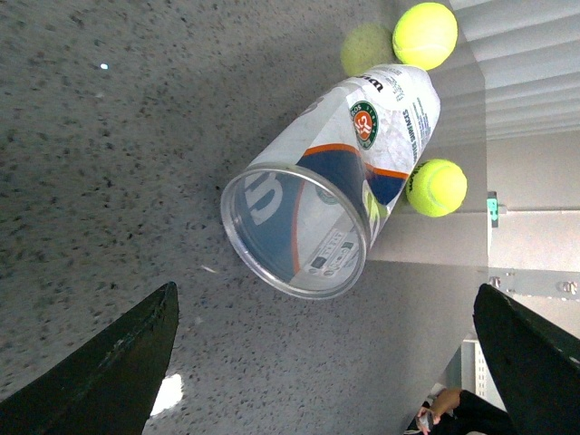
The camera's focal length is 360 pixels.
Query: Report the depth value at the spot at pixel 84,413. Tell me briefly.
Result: The spot at pixel 84,413 has a depth from the camera of 2.4in.
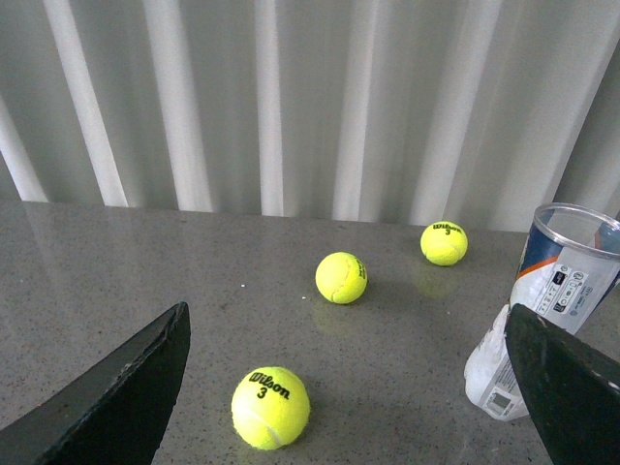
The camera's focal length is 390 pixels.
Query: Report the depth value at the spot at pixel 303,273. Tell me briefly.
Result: The spot at pixel 303,273 has a depth from the camera of 22.5in.
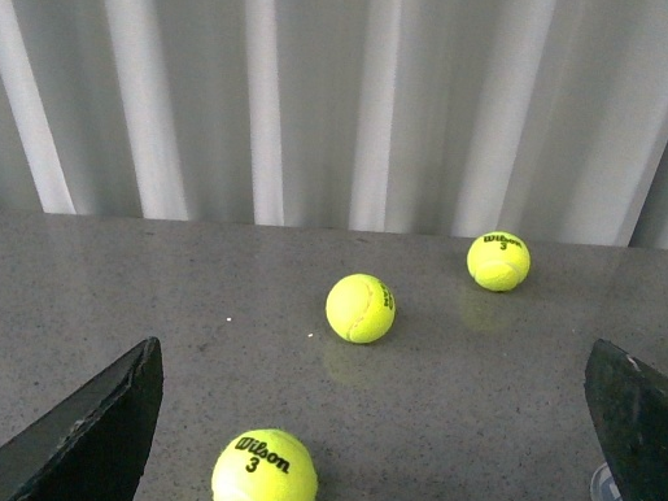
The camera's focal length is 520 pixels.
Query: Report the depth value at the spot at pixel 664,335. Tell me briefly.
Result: The spot at pixel 664,335 has a depth from the camera of 22.1in.
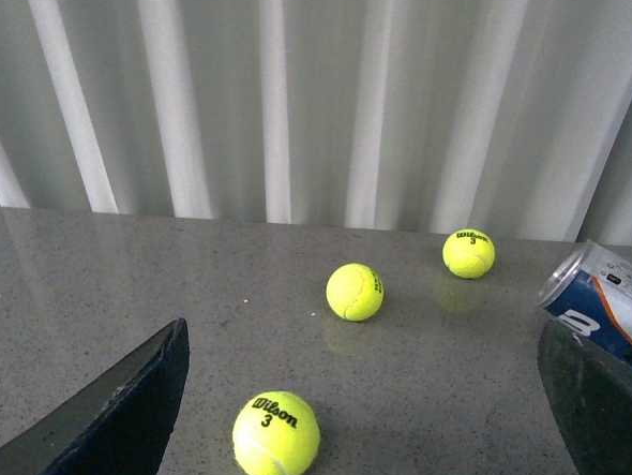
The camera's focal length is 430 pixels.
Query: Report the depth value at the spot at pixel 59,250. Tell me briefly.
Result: The spot at pixel 59,250 has a depth from the camera of 24.2in.
